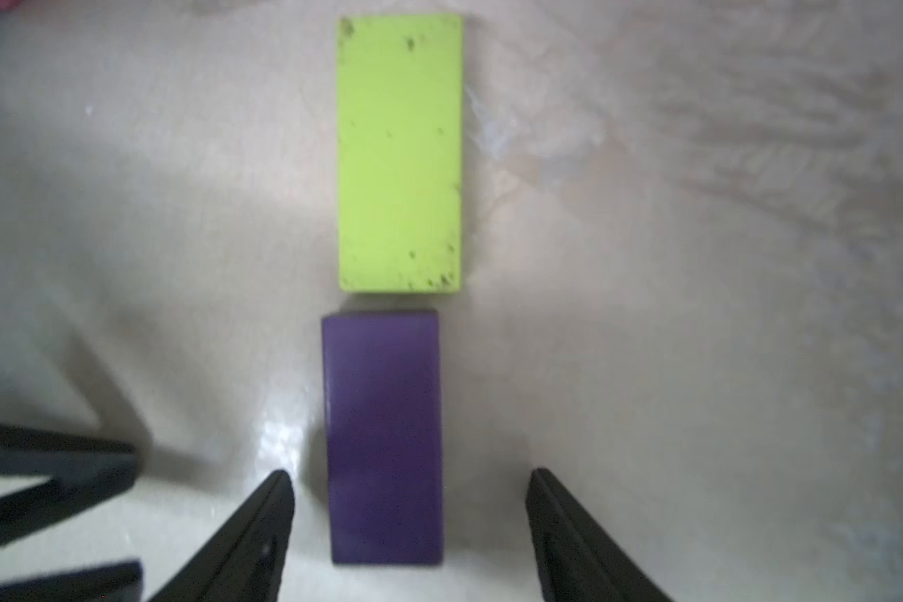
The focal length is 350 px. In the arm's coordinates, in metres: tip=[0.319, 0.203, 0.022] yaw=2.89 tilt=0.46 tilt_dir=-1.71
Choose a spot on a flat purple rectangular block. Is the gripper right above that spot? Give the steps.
Flat purple rectangular block: pixel (383, 435)
Where the gripper would land: (412, 495)
Error right in the image ≈ -0.007 m
Error up in the image ≈ 0.018 m
Image right, in the arm's axes = (cos(yaw), sin(yaw)) = (cos(2.89), sin(2.89)) = (-0.969, 0.249)
Image up, in the arm's axes = (-sin(yaw), cos(yaw)) = (-0.249, -0.969)
Move = error right × image right + error up × image up = -0.007 × (-0.969, 0.249) + 0.018 × (-0.249, -0.969) = (0.002, -0.019) m
New position = tip + move = (0.319, 0.203) + (0.002, -0.019) = (0.321, 0.184) m
Distance to move = √(0.002² + (-0.019)²) = 0.019 m
Lined up (within 0.02 m)? 0.019 < 0.02, so yes
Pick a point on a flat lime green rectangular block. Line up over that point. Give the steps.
Flat lime green rectangular block: pixel (401, 150)
Where the gripper would land: (412, 495)
Error right in the image ≈ -0.003 m
Error up in the image ≈ 0.083 m
Image right, in the arm's axes = (cos(yaw), sin(yaw)) = (cos(2.89), sin(2.89)) = (-0.969, 0.249)
Image up, in the arm's axes = (-sin(yaw), cos(yaw)) = (-0.249, -0.969)
Move = error right × image right + error up × image up = -0.003 × (-0.969, 0.249) + 0.083 × (-0.249, -0.969) = (-0.018, -0.081) m
New position = tip + move = (0.319, 0.203) + (-0.018, -0.081) = (0.301, 0.122) m
Distance to move = √((-0.018)² + (-0.081)²) = 0.083 m
Lined up to begin with (within 0.02 m)? 0.083 ≥ 0.02, so no
